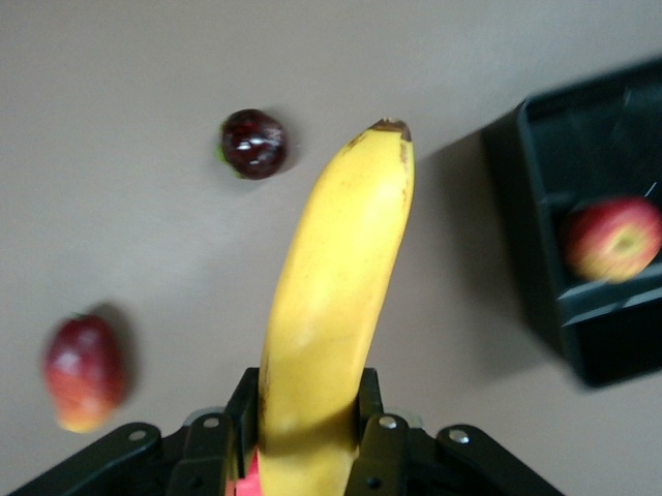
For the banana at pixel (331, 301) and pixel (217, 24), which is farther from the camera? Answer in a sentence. Of the two, the banana at pixel (331, 301) and pixel (217, 24), the farther is pixel (217, 24).
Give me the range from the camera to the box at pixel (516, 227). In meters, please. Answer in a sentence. Looking through the camera, the box at pixel (516, 227) is about 0.359 m away.
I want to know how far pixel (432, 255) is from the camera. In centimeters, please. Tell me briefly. In camera coordinates, pixel (432, 255) has a depth of 40.8 cm.
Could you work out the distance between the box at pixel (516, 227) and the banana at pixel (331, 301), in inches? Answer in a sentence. The distance of the box at pixel (516, 227) from the banana at pixel (331, 301) is about 11.3 in.
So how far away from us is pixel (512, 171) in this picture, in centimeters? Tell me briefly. The depth of pixel (512, 171) is 33.1 cm.
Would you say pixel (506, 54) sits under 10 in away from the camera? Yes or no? No.
